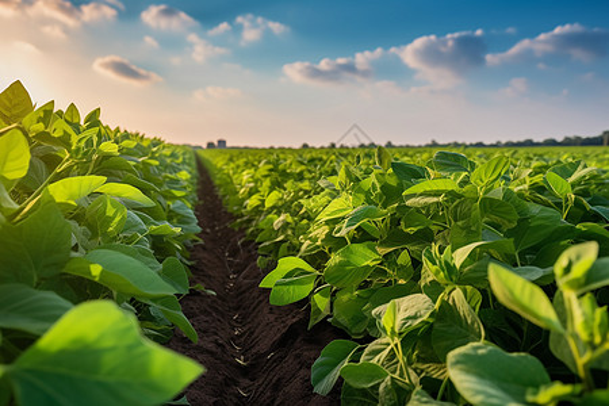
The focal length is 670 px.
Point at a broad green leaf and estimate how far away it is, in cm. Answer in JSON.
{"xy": [119, 274], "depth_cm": 61.1}
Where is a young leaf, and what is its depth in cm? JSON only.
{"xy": [523, 298], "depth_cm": 54.3}
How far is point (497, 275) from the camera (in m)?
0.552
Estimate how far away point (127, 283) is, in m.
0.608
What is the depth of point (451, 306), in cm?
72.0
